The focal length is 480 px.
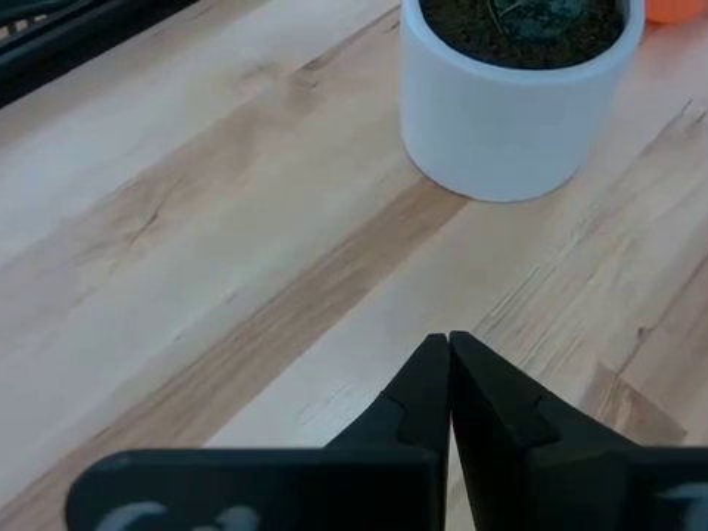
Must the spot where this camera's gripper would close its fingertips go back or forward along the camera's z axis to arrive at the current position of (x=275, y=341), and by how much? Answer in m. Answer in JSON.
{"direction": "forward", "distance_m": 0.095}

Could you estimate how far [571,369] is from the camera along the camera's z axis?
0.605 ft

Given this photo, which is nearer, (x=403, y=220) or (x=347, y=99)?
(x=403, y=220)

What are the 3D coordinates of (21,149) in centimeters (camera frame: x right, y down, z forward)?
(-17.2, -6.0, 26.6)

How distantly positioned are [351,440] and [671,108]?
275mm

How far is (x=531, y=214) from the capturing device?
22.0 cm

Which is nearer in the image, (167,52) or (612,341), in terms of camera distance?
(612,341)

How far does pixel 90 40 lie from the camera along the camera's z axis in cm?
29.3

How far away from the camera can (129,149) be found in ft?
0.854

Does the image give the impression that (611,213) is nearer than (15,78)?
Yes

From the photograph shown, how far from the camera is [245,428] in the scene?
0.187 metres

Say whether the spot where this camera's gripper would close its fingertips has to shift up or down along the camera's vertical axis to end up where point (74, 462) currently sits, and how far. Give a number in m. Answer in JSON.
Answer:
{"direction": "down", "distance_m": 0.053}

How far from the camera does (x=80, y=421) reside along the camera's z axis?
19.5 cm

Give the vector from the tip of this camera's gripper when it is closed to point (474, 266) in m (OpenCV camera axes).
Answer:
(0.033, -0.020, 0.102)

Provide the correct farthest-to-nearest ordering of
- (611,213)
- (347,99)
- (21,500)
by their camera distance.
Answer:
(347,99), (611,213), (21,500)

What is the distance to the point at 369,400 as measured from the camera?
18.7cm

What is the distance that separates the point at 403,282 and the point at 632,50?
0.420 ft

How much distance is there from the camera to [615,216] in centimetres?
21.6

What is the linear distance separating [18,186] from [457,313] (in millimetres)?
225

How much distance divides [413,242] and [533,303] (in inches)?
2.34

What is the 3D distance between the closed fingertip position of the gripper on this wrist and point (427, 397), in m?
0.037

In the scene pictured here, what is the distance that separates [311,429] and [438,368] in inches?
4.48

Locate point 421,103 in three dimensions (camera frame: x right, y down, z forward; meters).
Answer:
(0.029, -0.069, 0.204)

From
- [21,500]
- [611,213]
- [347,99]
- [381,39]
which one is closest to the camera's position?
[21,500]

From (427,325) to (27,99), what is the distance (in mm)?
256

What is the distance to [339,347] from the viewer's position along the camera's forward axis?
0.198m

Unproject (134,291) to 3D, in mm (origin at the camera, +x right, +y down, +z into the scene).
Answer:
(-95, 11, 220)
